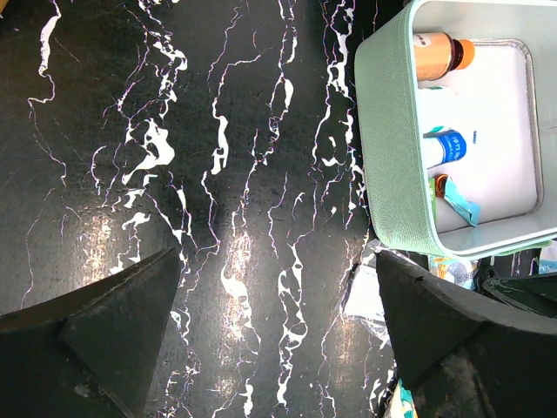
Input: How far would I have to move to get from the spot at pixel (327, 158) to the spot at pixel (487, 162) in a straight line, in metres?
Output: 0.202
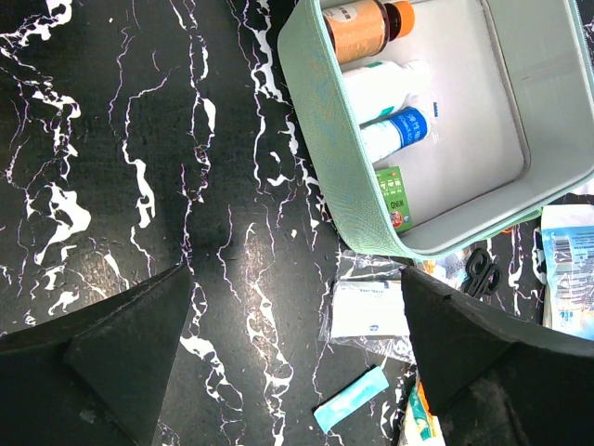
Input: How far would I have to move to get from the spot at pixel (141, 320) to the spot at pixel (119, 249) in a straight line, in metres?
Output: 0.192
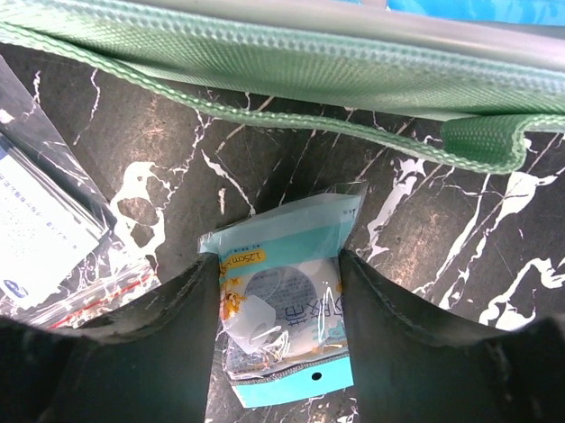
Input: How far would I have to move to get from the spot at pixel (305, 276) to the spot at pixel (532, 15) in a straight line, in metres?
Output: 0.119
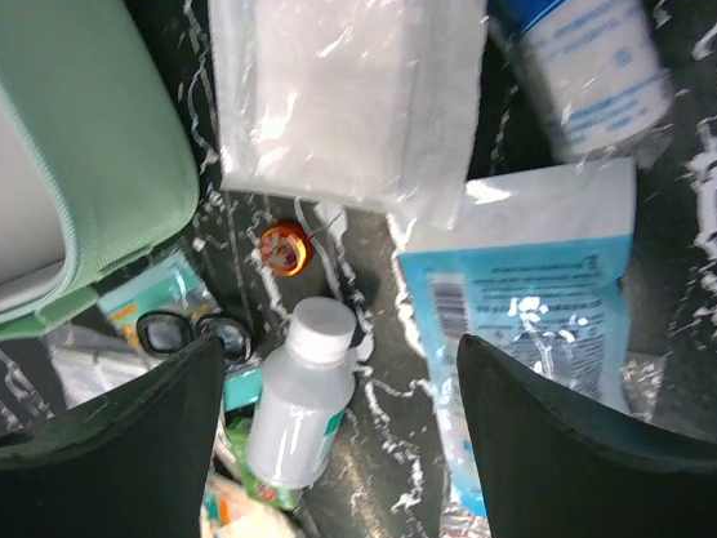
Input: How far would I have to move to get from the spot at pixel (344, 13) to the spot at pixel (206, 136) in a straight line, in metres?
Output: 0.090
